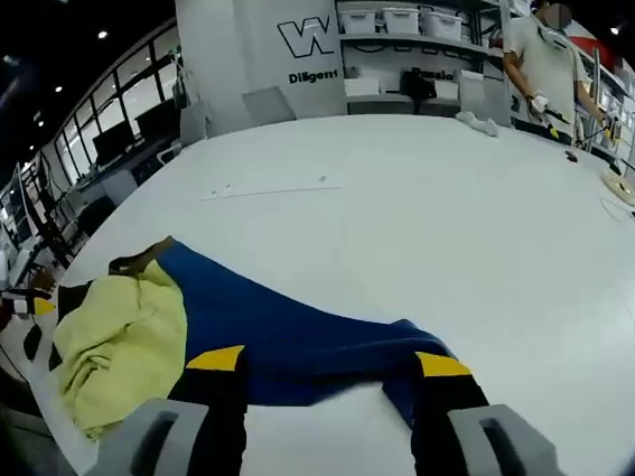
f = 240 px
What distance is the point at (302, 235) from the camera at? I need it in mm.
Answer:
307 millimetres or so.
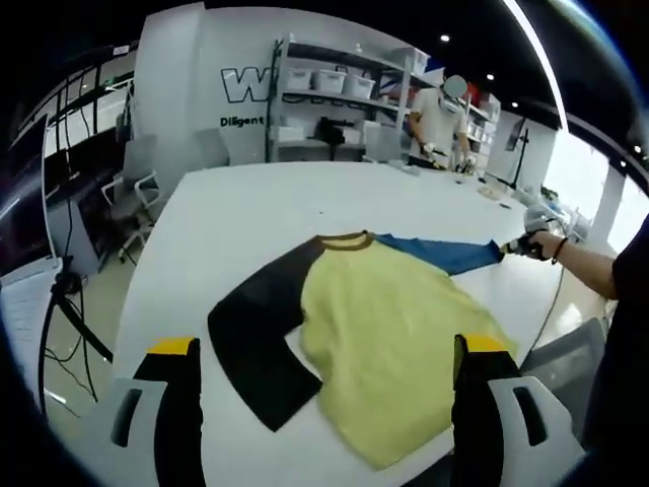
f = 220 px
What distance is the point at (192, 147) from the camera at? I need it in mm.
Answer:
1833 millimetres or so.
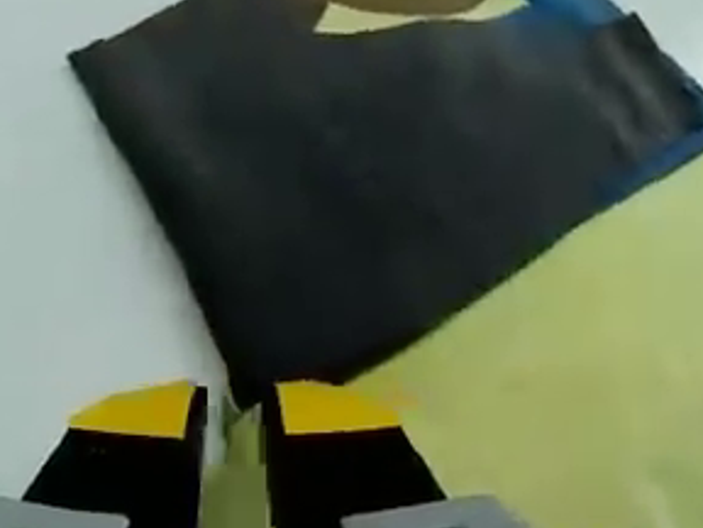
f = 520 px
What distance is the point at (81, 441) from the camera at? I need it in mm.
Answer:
77 millimetres or so.
